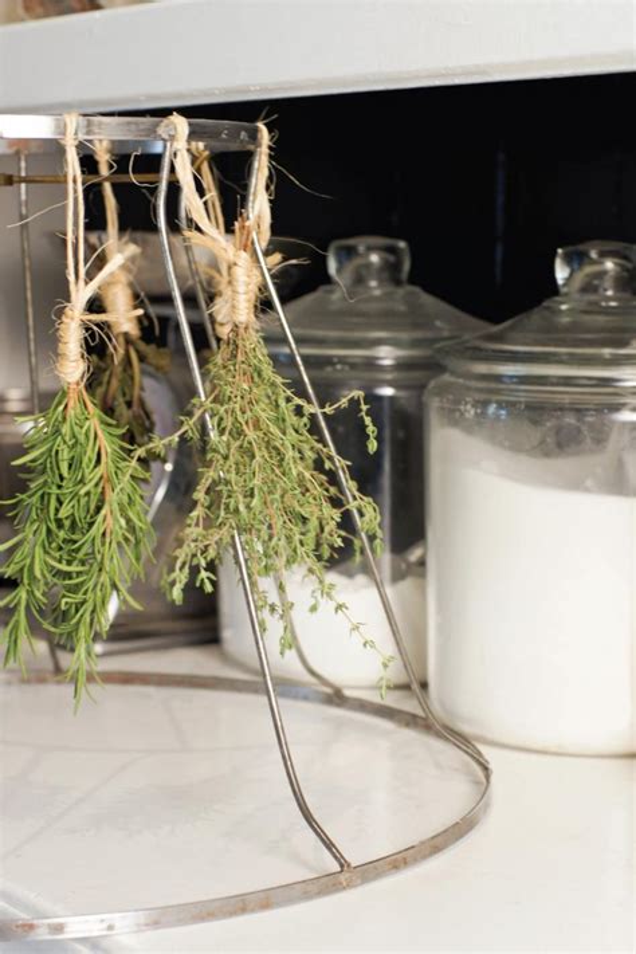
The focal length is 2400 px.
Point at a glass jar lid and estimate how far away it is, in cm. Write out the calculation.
Pixel: (369, 309)
Endpoints: (267, 322), (482, 322)
Size in the image = 482 - 267 = 215 px
True size ≈ 11.5 cm
Distance from the camera = focal length × true size / size in the image = 2400 × 11.5 / 215 = 128.4 cm
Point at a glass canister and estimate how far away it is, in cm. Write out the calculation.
Pixel: (392, 381)
Endpoints: (336, 679), (384, 240)
Size in the image = √((384 - 336)² + (679 - 240)²) = 442 px
True size ≈ 23.4 cm
Distance from the camera = focal length × true size / size in the image = 2400 × 23.4 / 442 = 127.1 cm
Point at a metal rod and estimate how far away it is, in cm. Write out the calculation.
Pixel: (238, 540)
Endpoints: (168, 142), (340, 867)
Size in the image = √((340 - 168)² + (867 - 142)²) = 745 px
True size ≈ 30.7 cm
Distance from the camera = focal length × true size / size in the image = 2400 × 30.7 / 745 = 98.9 cm
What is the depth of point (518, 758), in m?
1.16
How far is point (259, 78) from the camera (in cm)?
108.2
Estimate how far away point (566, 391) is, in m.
1.12
